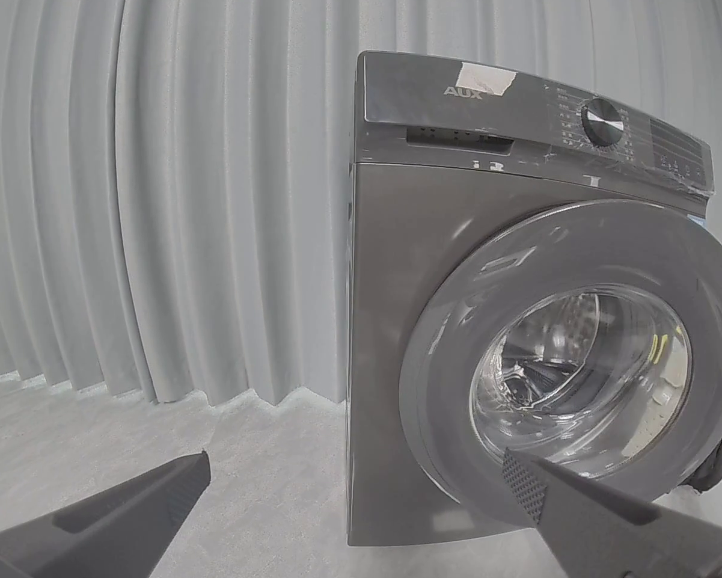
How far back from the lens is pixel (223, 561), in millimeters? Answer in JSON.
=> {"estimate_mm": 483}
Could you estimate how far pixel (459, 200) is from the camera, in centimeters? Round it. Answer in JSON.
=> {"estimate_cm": 34}
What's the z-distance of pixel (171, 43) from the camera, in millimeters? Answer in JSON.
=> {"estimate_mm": 648}
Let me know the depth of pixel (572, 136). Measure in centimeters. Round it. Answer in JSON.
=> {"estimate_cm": 31}
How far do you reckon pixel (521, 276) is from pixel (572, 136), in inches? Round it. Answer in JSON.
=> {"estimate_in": 7}
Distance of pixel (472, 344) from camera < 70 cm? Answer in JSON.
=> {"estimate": true}
